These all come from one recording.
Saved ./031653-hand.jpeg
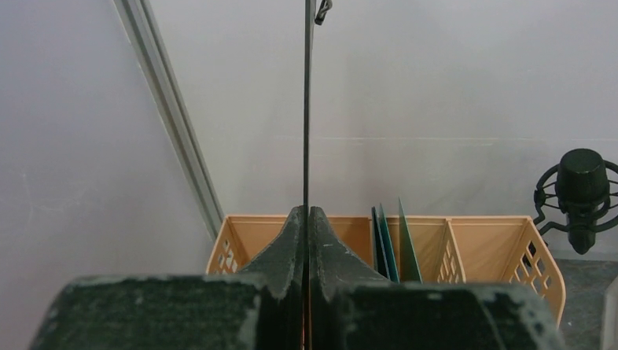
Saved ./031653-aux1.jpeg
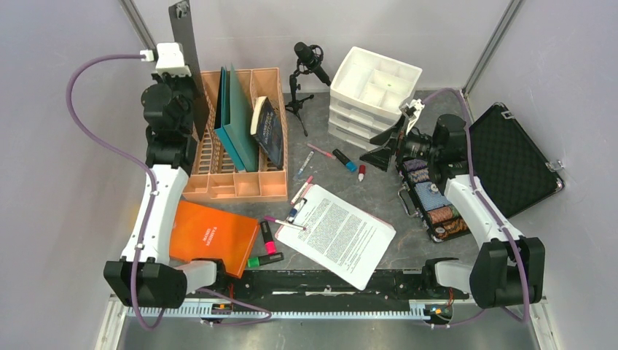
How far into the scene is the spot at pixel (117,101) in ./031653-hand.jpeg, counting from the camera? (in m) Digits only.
0.436
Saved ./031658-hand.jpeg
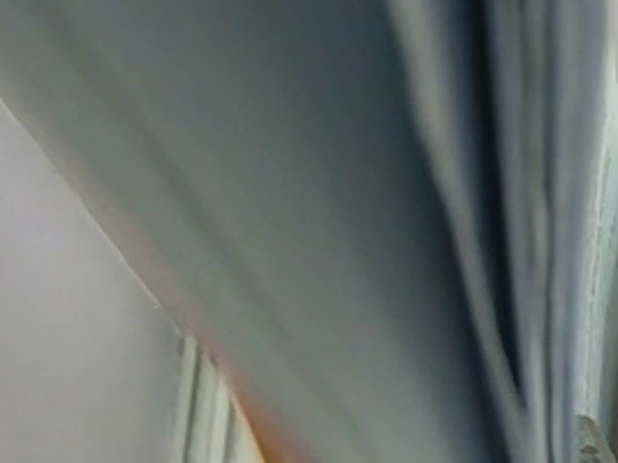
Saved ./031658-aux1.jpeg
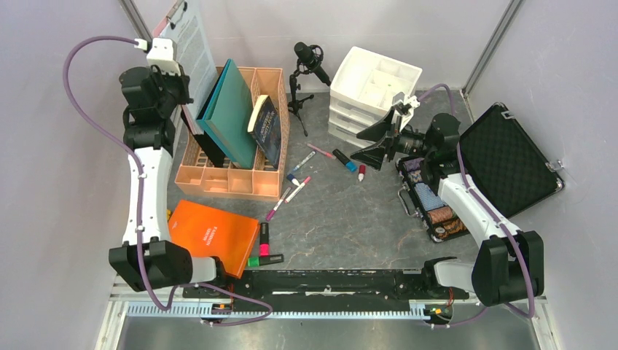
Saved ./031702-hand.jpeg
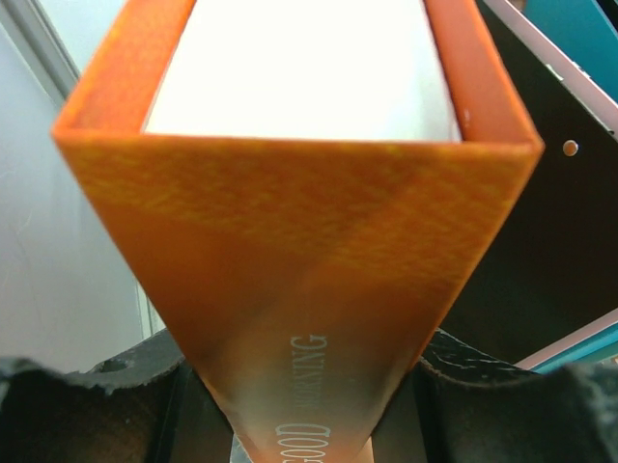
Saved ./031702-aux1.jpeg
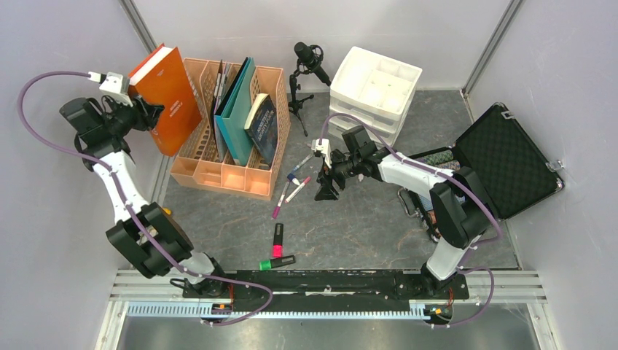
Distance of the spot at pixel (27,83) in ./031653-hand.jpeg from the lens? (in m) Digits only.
0.321
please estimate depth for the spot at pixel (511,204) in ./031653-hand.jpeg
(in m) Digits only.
0.590
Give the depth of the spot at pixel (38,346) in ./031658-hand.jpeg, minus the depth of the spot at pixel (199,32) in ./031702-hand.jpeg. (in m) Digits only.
0.472
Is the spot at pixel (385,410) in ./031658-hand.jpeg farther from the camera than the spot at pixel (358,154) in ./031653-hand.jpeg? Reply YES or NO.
NO
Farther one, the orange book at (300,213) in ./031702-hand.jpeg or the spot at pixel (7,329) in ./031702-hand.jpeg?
spot at pixel (7,329) in ./031702-hand.jpeg
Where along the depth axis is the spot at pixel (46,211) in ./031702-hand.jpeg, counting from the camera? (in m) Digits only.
0.343
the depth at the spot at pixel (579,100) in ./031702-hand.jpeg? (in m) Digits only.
0.202
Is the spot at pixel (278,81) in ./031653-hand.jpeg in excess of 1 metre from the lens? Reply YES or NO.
NO
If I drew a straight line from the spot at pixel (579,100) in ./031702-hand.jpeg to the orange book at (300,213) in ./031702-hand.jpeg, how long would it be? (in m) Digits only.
0.213
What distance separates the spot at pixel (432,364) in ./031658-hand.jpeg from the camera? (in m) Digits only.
0.067
